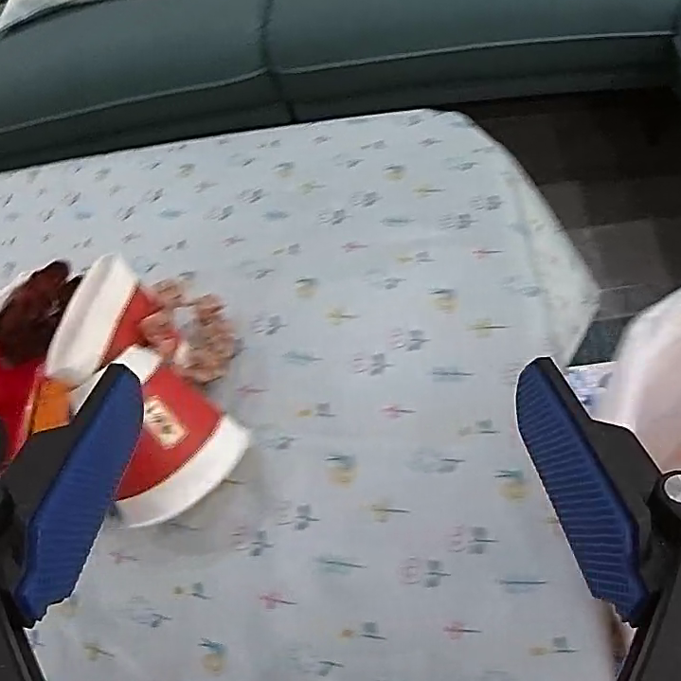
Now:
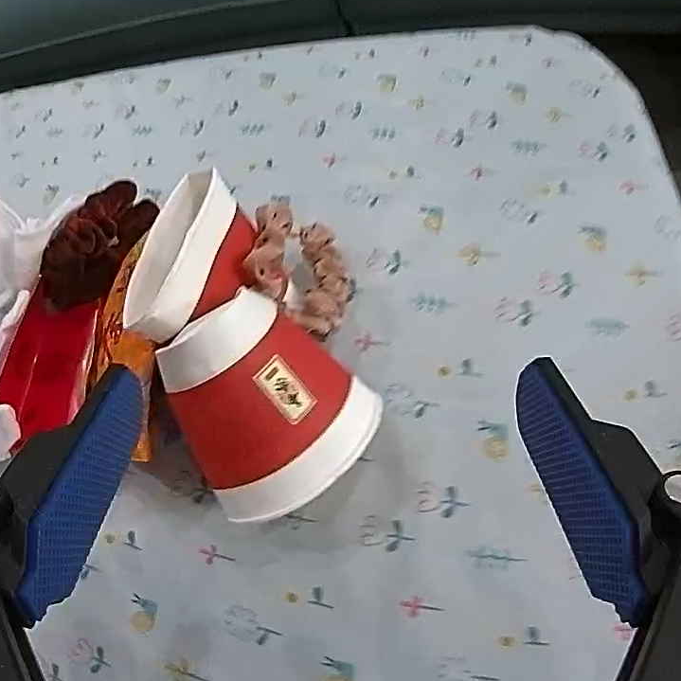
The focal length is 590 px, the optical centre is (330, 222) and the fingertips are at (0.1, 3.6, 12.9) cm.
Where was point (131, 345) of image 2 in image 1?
[55, 389]
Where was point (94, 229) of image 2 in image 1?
[36, 300]
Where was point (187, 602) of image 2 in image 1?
[100, 593]
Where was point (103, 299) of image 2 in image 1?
[45, 357]
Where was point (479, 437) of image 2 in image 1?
[328, 465]
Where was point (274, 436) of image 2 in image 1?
[151, 459]
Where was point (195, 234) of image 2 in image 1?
[100, 305]
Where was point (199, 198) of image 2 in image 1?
[104, 277]
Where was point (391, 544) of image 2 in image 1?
[256, 549]
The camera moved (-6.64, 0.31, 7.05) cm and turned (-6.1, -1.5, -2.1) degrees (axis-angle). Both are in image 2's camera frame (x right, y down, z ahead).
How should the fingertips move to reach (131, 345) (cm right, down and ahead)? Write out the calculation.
Match in image 1: (55, 389)
Lens distortion: too large to triangulate
Estimated depth ≈ 26.6 cm
Right of the camera ≈ -9.5 cm
Down from the camera ≈ 5.9 cm
Offset = (right, down, depth) - fingertips = (-9.5, 5.9, 26.6) - (0.1, 3.6, 12.9) = (-9.6, 2.3, 13.7) cm
Is that point where the fingertips would close? no
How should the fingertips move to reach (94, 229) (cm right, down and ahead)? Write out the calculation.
Match in image 1: (36, 300)
Lens distortion: too large to triangulate
Estimated depth ≈ 32.6 cm
Right of the camera ≈ -13.9 cm
Down from the camera ≈ 0.4 cm
Offset = (right, down, depth) - fingertips = (-13.9, 0.4, 32.6) - (0.1, 3.6, 12.9) = (-14.0, -3.2, 19.7) cm
Is that point where the fingertips would close? no
